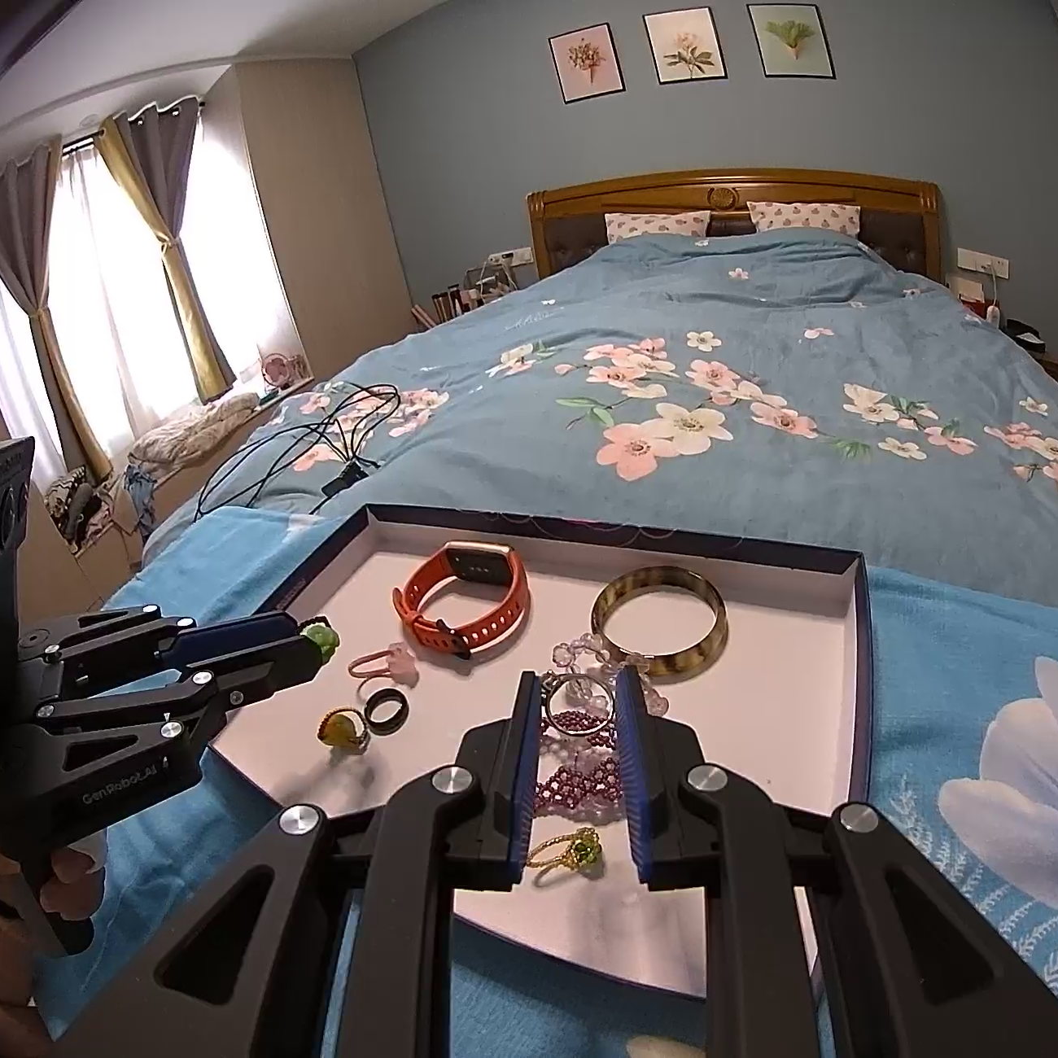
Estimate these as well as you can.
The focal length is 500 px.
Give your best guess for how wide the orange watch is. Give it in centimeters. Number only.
6.6
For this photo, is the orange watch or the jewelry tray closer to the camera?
jewelry tray
